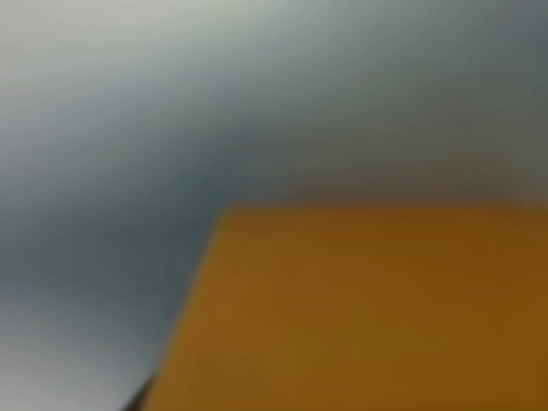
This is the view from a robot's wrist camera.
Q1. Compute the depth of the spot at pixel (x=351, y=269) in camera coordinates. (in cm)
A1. 10.8cm.

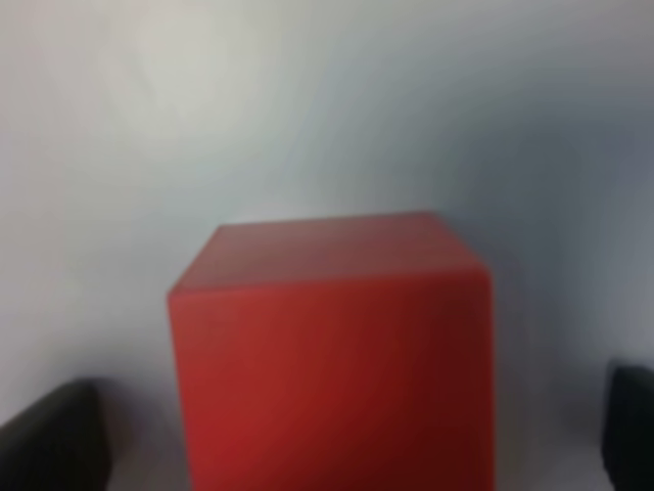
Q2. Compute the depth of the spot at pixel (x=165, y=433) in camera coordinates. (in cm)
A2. 12.3cm.

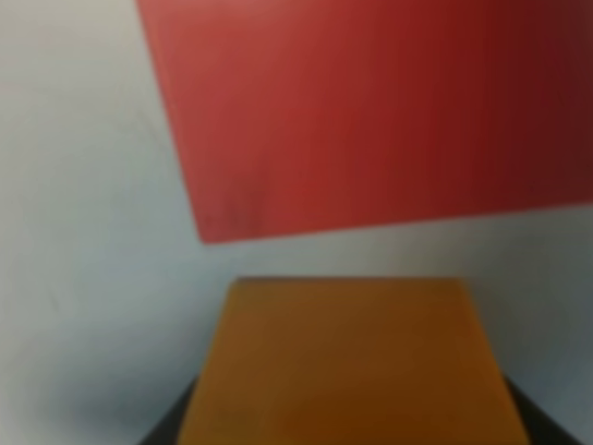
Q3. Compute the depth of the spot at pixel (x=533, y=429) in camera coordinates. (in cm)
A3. 9.3cm.

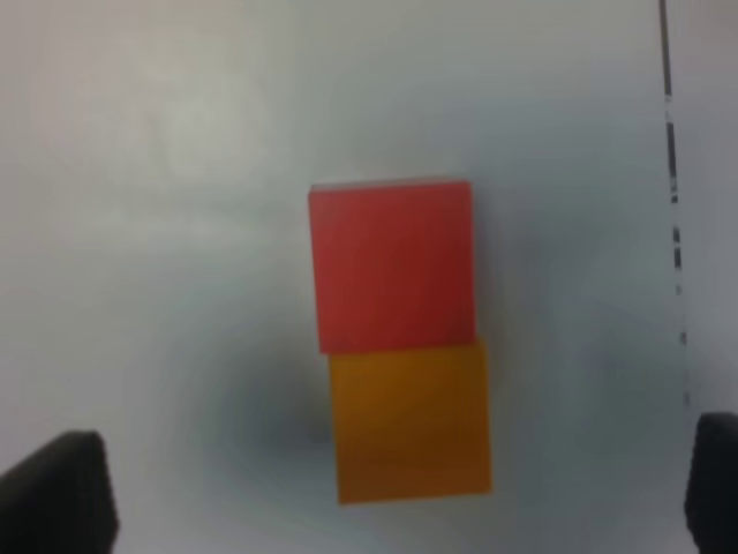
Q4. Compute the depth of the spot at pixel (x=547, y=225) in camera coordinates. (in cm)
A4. 21.7cm.

